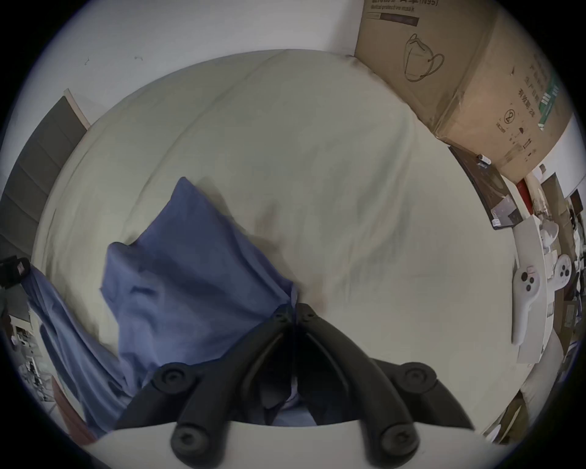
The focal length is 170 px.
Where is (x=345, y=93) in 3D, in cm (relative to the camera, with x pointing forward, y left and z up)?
(22.3, -8.9, 24.1)

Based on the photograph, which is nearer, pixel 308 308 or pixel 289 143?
pixel 308 308

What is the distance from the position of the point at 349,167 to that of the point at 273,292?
131 millimetres

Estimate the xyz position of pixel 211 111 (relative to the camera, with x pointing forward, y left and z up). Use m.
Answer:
(0.194, 0.120, 0.181)

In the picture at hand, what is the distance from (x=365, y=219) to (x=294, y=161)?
83 millimetres

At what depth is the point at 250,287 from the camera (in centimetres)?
11.9

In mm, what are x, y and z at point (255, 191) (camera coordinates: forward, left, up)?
(140, 31, 36)

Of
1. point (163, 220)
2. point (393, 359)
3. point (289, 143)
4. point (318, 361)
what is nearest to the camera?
point (318, 361)

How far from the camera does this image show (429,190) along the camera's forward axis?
0.495 feet

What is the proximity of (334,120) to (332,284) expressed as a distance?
19.4cm

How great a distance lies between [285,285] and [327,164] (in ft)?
0.376

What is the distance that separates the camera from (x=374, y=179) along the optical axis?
149mm

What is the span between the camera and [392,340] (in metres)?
0.100

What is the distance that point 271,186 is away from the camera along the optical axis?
0.143m

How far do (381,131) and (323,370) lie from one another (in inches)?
10.02

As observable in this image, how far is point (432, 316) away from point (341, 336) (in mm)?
105

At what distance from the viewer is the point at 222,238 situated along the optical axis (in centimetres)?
12.6

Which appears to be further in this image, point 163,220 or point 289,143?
point 289,143

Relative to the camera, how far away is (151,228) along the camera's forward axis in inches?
4.95

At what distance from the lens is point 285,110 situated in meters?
0.190

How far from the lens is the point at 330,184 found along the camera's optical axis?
14.5 cm

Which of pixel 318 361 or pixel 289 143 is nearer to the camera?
pixel 318 361

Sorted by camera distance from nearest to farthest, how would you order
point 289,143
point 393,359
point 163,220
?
point 393,359 → point 163,220 → point 289,143
